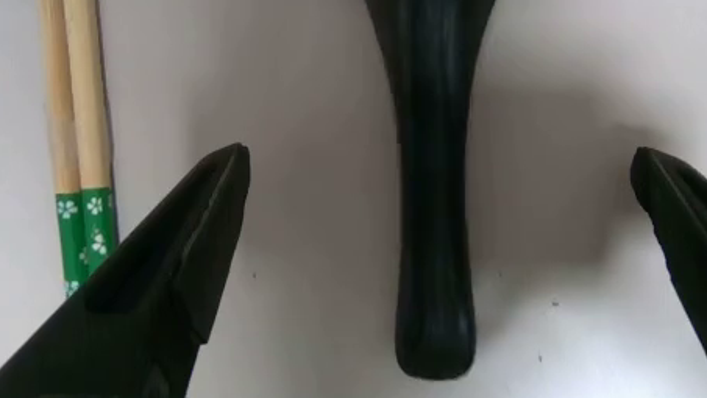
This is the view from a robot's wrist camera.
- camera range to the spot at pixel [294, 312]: 16cm.
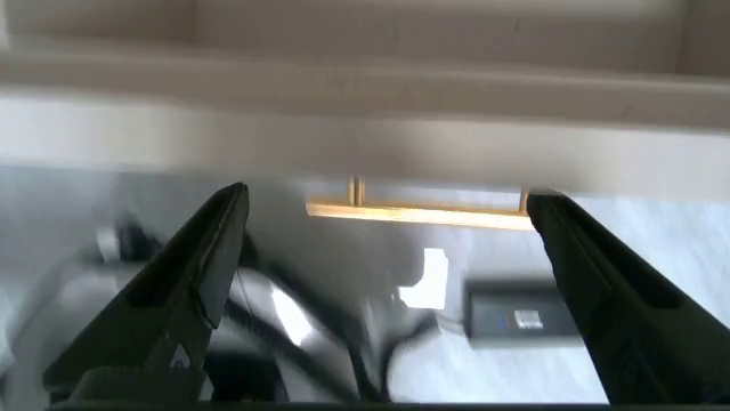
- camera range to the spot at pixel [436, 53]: 27cm.
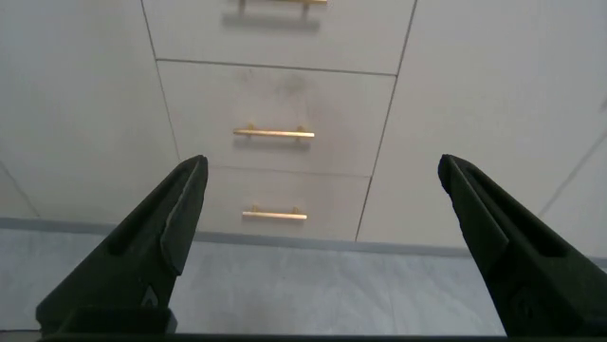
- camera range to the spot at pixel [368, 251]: 92cm.
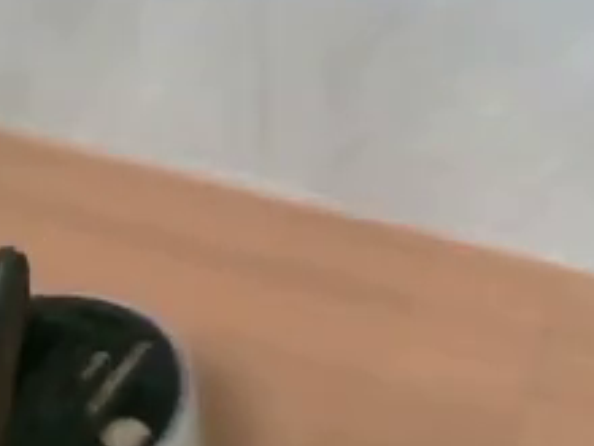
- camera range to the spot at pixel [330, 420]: 69cm.
